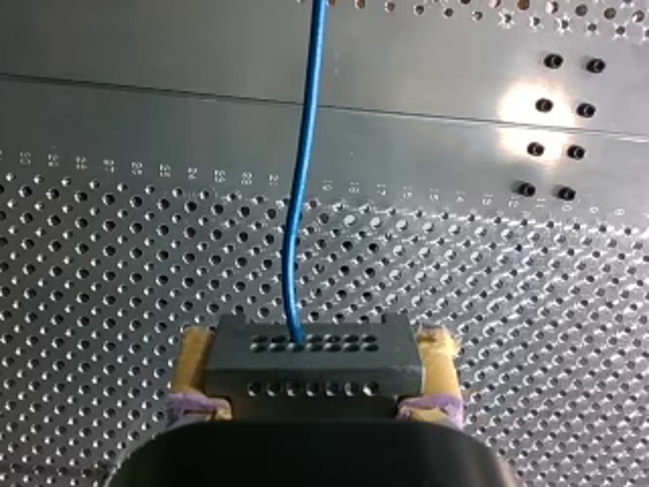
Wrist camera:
> What distance separates the point at <603, 396> from the camera? Roughly is fine.
49 cm.
> What's the depth of the point at <339, 240> in this frame? Roughly is fine.
45 cm or so.
> is the point at <98, 98> further away than 70 cm from cam
nope
